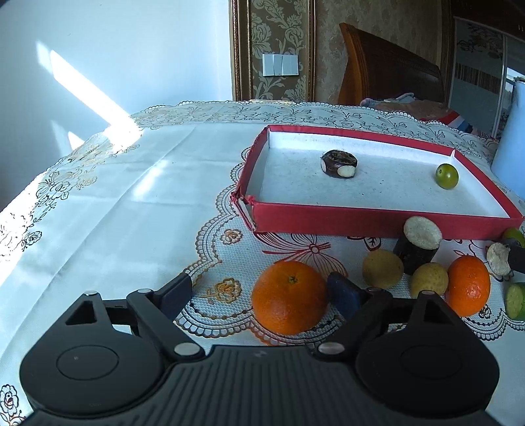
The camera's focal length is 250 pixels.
**When the green fruit near (447, 176) is pulled away from the orange near (288, 295), which side of the green fruit near (447, 176) goes first, left or right?**
right

**If a sideways scanning beam hits the orange near (288, 295) after the green fruit near (447, 176), is it travelling toward the right or left?**
left

